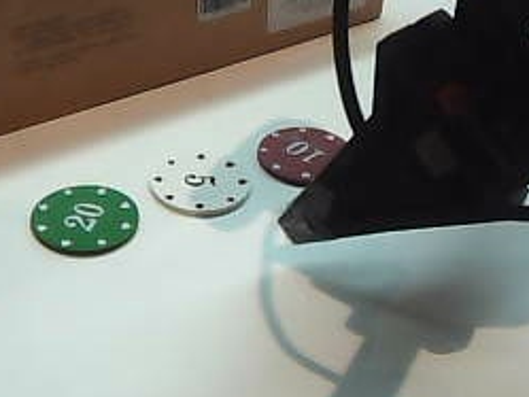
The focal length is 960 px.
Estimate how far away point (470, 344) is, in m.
0.306
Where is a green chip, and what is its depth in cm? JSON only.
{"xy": [77, 219], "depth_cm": 34.3}
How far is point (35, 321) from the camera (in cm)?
30.6
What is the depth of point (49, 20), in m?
0.371
